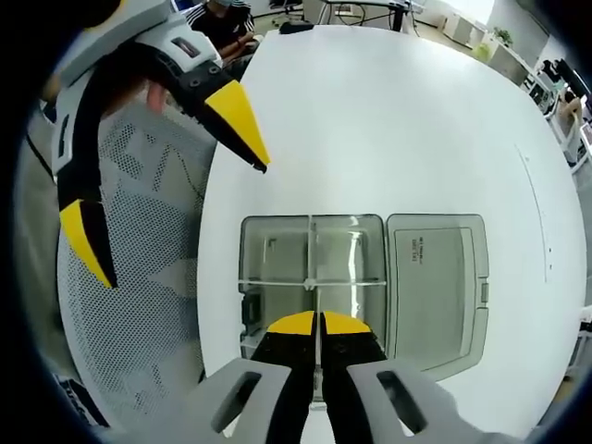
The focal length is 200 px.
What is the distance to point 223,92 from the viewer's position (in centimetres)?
6.7

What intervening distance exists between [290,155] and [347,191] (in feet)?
0.264

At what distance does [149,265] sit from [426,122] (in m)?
0.427

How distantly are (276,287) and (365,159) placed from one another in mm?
173

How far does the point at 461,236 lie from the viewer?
15.6 cm

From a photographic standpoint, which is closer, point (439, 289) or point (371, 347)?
point (371, 347)

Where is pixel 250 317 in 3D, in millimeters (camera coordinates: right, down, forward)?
(-50, 77, 143)

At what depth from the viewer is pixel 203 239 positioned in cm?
20.4

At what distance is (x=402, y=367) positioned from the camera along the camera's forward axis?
0.049 meters

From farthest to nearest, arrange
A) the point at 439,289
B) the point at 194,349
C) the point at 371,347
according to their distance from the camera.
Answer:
the point at 194,349 > the point at 439,289 > the point at 371,347

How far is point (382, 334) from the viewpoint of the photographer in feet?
0.450

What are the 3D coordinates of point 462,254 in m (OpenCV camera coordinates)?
(0.156, 0.031, 0.155)

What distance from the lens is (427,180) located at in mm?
203

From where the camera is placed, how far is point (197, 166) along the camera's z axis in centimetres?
22.9

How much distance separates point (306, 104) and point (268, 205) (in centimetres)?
16.2

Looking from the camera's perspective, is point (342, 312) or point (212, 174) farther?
point (212, 174)

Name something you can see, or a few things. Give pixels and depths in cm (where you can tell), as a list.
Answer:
- thin clear divider (318, 300)
- cross divider (313, 282): 18.2 cm
- white mesh chair (140, 305)

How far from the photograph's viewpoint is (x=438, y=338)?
0.141 meters
